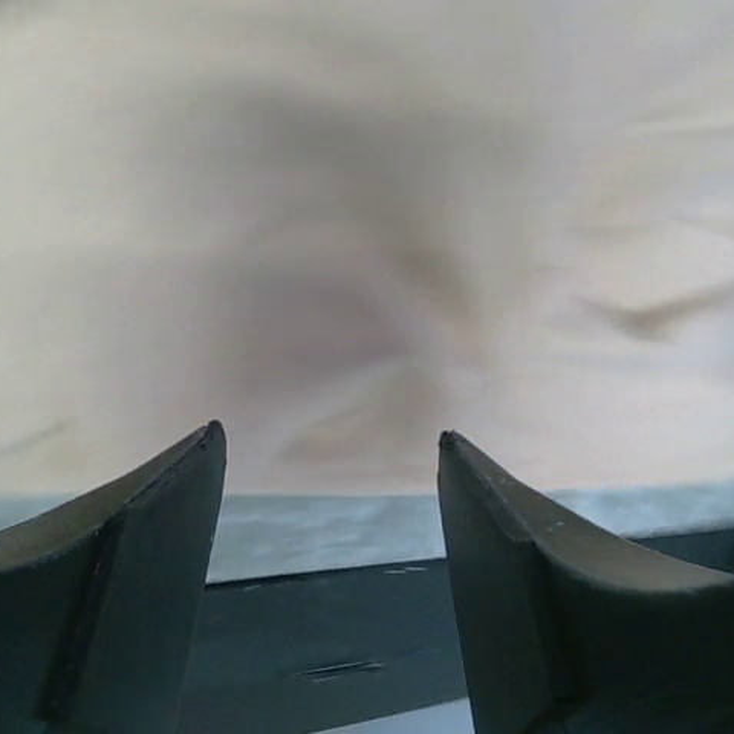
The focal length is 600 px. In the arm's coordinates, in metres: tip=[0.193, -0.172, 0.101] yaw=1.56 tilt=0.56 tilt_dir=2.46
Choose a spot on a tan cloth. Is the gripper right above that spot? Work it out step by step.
Tan cloth: pixel (347, 230)
Spot straight below the gripper: (255, 321)
Offset right in the picture ≈ 0.035 m
Offset up in the picture ≈ 0.032 m
Picture right, in the arm's axes = (cos(yaw), sin(yaw)) = (cos(1.56), sin(1.56)) = (0.011, 1.000)
Picture up, in the arm's axes = (-sin(yaw), cos(yaw)) = (-1.000, 0.011)
Move = offset right × picture right + offset up × picture up = 0.035 × (0.011, 1.000) + 0.032 × (-1.000, 0.011) = (-0.032, 0.035) m
New position = tip + move = (0.193, -0.172) + (-0.032, 0.035) = (0.161, -0.137) m
Distance to move = √((-0.032)² + 0.035²) = 0.047 m
Lined up (within 0.02 m)? 0.047 ≥ 0.02, so no
